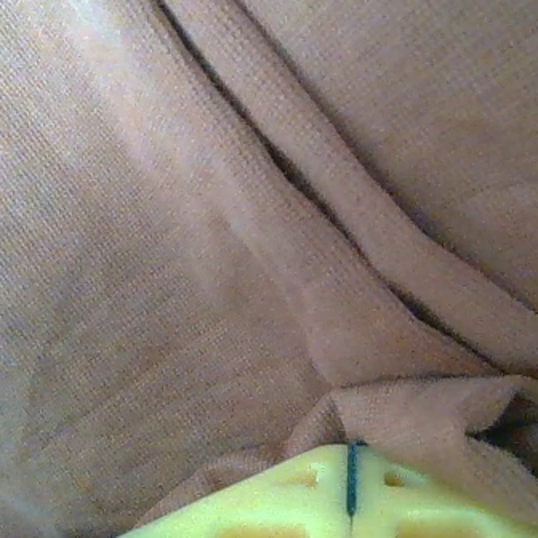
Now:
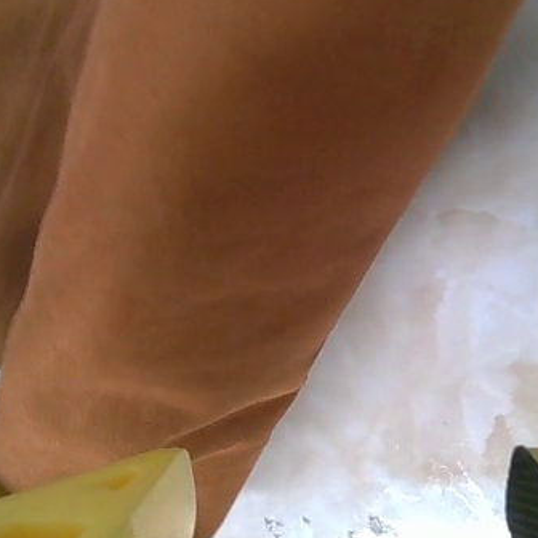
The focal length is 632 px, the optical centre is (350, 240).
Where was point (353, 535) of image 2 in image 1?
out of view
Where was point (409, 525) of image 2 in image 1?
out of view
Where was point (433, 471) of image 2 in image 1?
out of view
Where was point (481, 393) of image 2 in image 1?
out of view
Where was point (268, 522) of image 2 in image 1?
out of view
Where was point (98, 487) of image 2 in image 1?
on the gripper
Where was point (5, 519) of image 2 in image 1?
on the gripper
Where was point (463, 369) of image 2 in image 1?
out of view
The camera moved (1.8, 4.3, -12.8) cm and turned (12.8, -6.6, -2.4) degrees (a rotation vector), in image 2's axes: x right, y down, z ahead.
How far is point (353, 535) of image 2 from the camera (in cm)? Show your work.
In image 1: out of view, so can't triangulate
Depth: about 21.9 cm
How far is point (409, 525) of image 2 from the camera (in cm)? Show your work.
In image 1: out of view, so can't triangulate
Depth: about 20.8 cm
